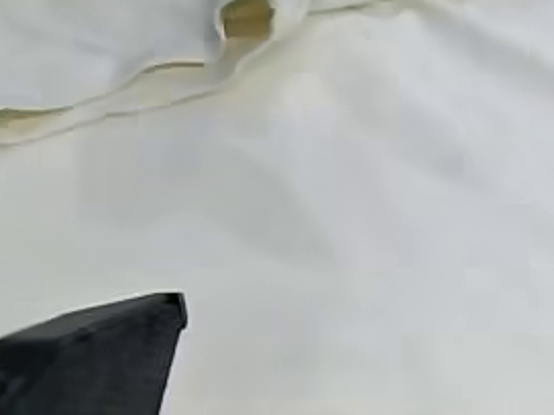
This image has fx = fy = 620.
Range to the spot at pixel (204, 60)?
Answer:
0.259 m
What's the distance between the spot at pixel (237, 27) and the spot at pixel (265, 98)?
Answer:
0.035 m
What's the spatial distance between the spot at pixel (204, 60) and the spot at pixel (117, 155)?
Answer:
0.054 m
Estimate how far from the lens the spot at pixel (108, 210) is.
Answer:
0.221 m
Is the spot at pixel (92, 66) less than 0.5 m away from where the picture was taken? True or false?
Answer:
true
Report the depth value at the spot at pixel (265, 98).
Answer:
0.256 m
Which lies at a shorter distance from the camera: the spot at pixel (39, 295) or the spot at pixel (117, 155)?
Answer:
the spot at pixel (39, 295)
